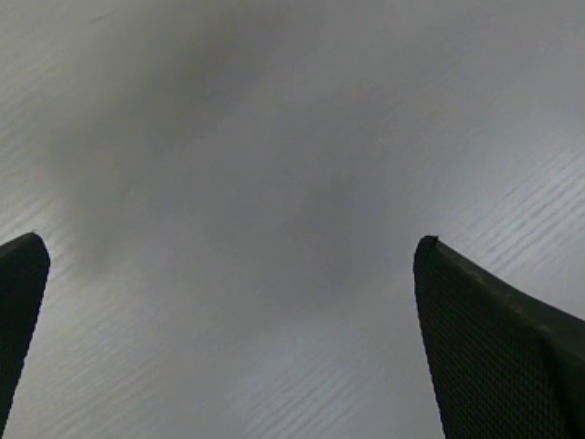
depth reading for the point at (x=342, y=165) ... 27.6 centimetres.
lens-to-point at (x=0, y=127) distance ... 24.3 centimetres.
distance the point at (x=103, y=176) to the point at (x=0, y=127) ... 4.4 centimetres.
